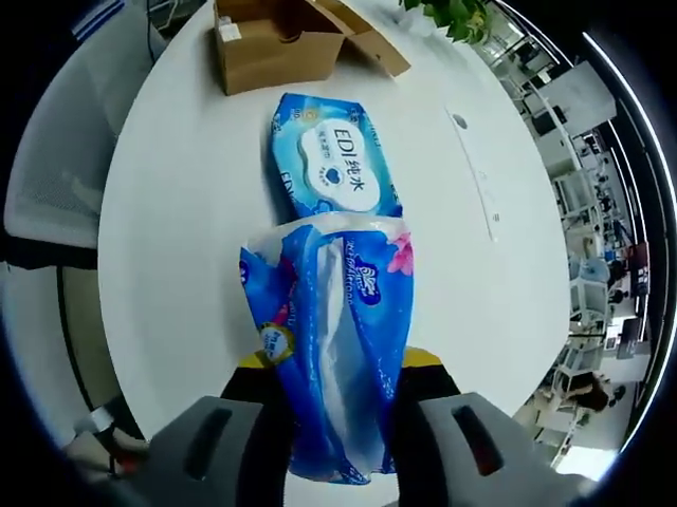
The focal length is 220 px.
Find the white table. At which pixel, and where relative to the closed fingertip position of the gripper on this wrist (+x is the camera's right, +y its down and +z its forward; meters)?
(475,264), offset (0.199, -0.032, 0.171)

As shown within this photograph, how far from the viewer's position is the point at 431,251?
274 mm

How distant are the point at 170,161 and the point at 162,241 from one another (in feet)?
0.321

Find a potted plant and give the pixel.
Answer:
[455, 15]

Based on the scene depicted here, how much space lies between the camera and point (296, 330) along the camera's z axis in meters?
0.076

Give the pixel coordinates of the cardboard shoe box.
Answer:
[277, 40]

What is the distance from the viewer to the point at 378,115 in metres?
0.288

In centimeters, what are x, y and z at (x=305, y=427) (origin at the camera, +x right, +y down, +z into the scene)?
(-1.2, 6.4, 6.0)

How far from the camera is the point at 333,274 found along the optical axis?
0.083 m

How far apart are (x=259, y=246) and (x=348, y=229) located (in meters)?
0.047

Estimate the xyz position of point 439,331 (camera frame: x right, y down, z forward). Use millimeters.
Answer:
(133, 109, 261)

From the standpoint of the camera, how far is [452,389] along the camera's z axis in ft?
0.202

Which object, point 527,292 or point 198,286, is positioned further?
point 527,292

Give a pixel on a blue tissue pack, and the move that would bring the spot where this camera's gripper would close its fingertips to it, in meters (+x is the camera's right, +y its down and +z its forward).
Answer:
(329, 349), offset (-0.015, -0.021, -0.056)

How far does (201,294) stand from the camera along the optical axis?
188mm

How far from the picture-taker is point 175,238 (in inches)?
7.33

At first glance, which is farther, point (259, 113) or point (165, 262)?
point (259, 113)

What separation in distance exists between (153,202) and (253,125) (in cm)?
15.0

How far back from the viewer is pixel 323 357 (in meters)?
0.071

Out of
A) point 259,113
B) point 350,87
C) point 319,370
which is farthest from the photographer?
point 350,87

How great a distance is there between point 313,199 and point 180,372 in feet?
0.754
